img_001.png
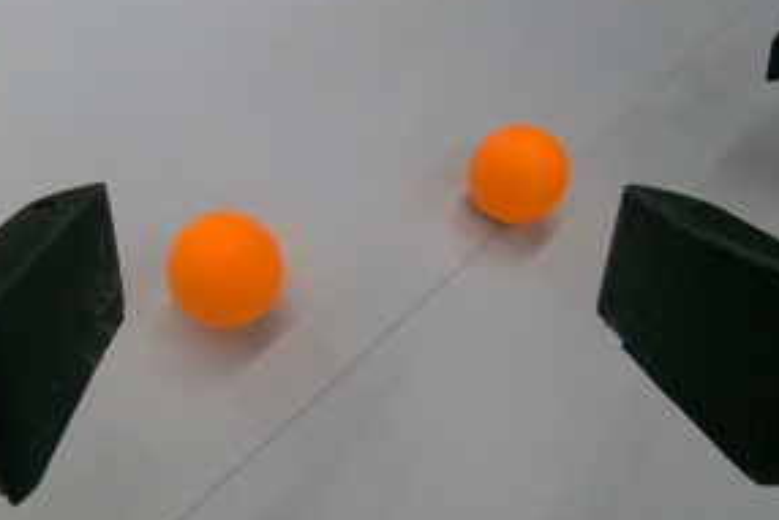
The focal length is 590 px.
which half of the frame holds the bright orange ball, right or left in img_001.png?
left
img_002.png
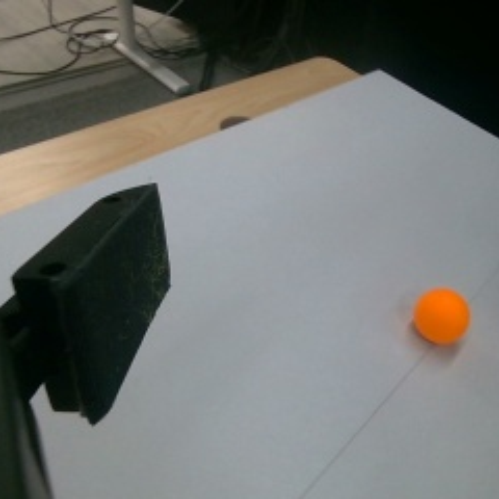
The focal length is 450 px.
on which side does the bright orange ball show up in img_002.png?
right
